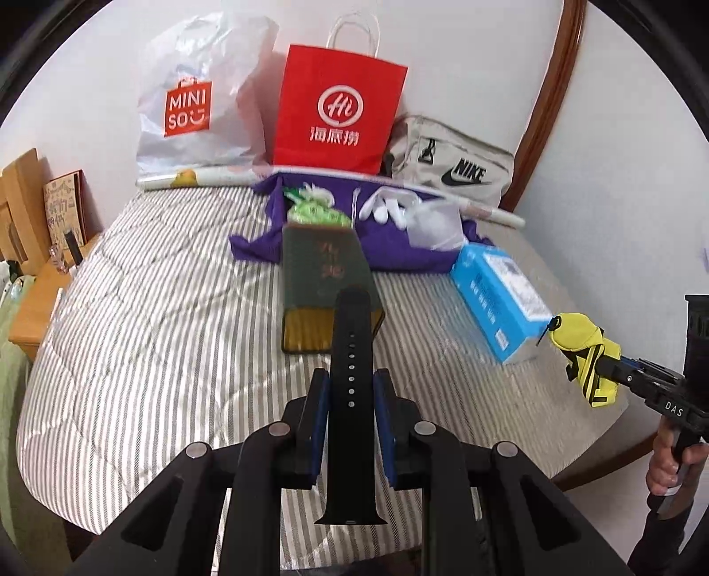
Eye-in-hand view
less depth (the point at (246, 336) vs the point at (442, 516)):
point at (442, 516)
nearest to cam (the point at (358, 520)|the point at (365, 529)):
point at (358, 520)
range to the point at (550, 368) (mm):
299
